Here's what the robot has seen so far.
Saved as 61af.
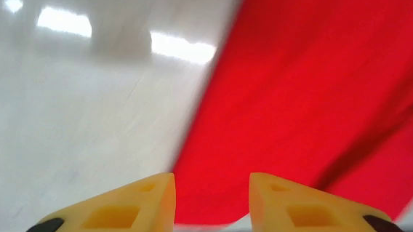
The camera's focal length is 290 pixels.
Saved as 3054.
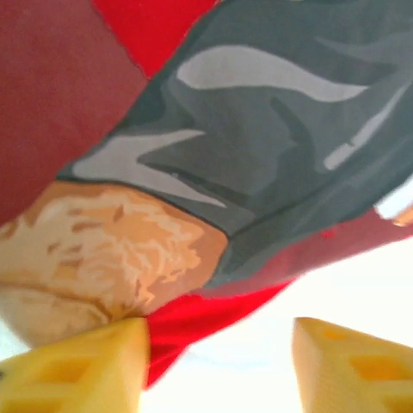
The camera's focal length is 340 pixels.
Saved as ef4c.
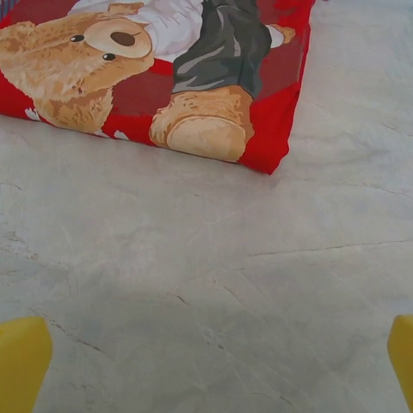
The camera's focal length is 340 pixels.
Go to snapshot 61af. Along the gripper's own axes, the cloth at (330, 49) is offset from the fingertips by 0.058 meters right, 0.025 meters up and 0.062 meters forward.
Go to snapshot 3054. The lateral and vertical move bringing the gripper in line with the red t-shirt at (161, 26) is 0.010 meters left and 0.075 meters up.
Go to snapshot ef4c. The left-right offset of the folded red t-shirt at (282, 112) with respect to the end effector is 0.040 meters right.
